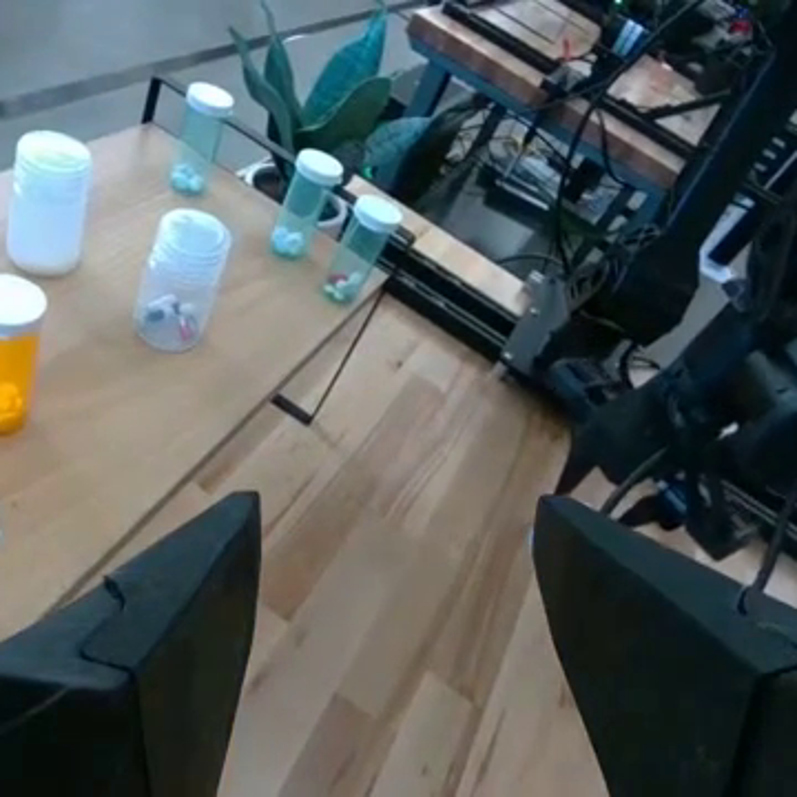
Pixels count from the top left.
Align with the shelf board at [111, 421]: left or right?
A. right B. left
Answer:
B. left
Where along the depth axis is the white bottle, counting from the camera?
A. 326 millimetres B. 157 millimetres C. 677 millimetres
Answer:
A. 326 millimetres
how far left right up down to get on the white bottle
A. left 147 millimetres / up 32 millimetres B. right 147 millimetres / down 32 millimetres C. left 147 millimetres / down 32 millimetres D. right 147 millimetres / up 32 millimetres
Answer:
A. left 147 millimetres / up 32 millimetres
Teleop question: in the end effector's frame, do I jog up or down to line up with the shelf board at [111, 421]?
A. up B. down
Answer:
B. down
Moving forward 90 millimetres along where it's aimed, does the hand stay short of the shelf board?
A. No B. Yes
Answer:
B. Yes
